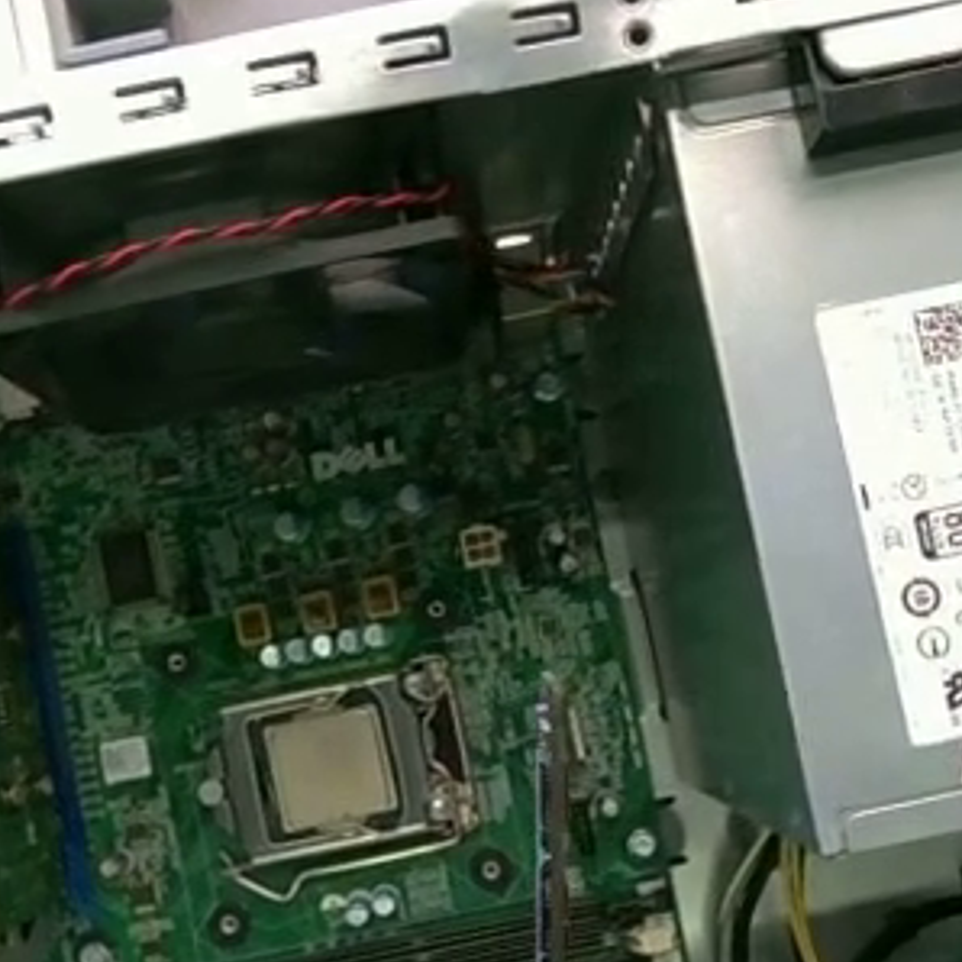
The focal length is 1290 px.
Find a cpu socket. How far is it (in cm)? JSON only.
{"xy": [343, 773], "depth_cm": 35.5}
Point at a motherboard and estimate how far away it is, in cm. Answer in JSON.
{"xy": [150, 718], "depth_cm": 36.0}
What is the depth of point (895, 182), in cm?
22.5
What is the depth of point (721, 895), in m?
0.367
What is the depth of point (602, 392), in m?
0.363
